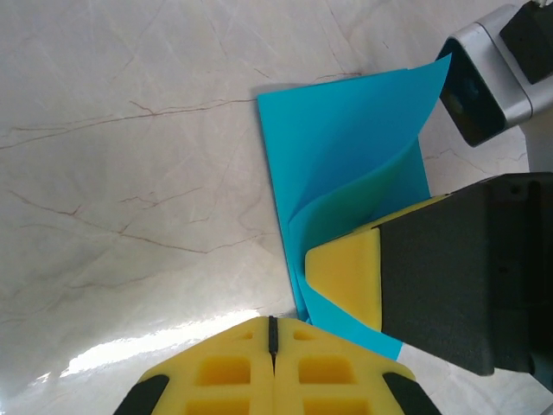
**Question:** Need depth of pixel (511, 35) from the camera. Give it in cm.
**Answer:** About 11.4 cm.

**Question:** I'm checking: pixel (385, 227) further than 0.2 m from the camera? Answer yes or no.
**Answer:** no

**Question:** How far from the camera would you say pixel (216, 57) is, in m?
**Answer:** Approximately 0.119 m.

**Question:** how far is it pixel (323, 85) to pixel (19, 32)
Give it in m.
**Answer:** They're about 0.104 m apart.

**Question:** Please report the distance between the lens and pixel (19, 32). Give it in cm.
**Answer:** Its depth is about 9.0 cm.

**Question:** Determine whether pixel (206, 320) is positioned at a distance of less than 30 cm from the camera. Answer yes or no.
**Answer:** yes

